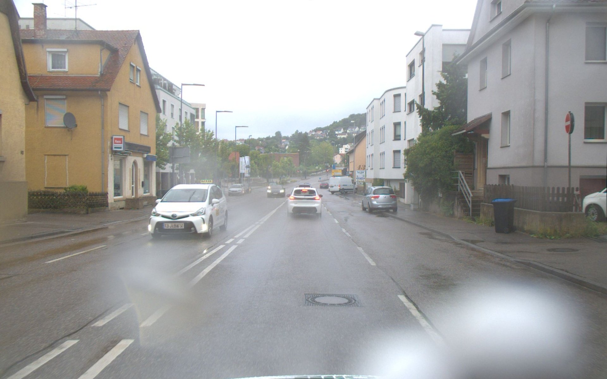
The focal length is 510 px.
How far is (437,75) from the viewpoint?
32840mm

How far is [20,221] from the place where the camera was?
1938 cm

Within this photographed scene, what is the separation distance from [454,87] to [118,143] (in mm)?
18903

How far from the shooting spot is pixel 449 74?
2955cm

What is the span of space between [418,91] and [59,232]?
1062 inches

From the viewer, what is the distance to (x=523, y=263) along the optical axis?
35.1ft

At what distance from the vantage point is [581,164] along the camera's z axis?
1900 centimetres

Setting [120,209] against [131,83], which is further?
[131,83]

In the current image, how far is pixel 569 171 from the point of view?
19.0 metres

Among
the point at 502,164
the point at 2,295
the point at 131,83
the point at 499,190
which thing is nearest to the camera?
the point at 2,295

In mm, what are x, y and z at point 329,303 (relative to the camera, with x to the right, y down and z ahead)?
(284, 1497, 6824)

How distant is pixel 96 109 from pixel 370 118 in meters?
43.4

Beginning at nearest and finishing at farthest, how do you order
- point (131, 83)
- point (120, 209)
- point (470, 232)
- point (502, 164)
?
point (470, 232) < point (502, 164) < point (120, 209) < point (131, 83)

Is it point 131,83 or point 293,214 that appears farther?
point 131,83

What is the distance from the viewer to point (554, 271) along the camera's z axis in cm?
949

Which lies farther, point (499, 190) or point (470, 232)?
point (499, 190)

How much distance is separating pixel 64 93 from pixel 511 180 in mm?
23172

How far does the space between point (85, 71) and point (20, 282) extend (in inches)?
903

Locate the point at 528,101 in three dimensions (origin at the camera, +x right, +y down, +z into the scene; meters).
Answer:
(8.44, -3.11, 19.56)

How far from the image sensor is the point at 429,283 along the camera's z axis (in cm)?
836

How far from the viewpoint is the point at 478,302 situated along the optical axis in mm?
6990

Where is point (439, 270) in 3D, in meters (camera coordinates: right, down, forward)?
(2.49, 1.52, 9.67)

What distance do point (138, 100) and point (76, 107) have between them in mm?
5547
